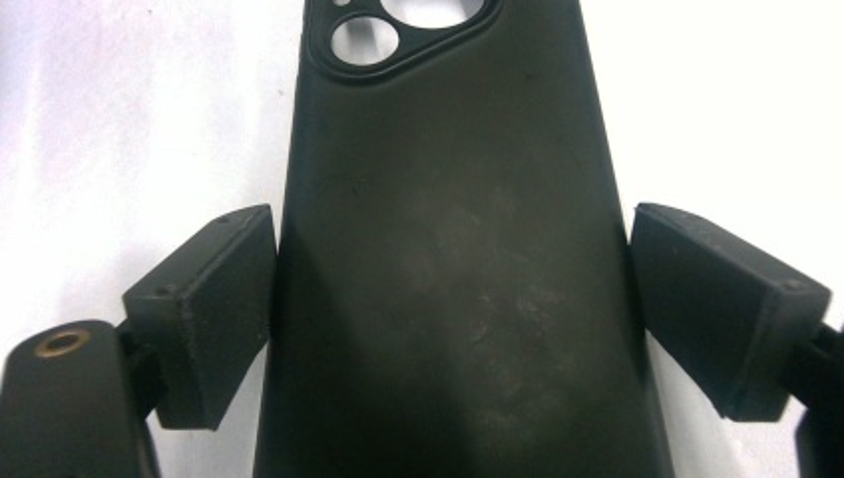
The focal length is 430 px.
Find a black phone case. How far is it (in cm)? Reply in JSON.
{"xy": [458, 367], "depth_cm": 8.0}
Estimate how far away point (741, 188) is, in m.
0.11
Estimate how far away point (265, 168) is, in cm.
11.2
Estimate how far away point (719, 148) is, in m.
0.12
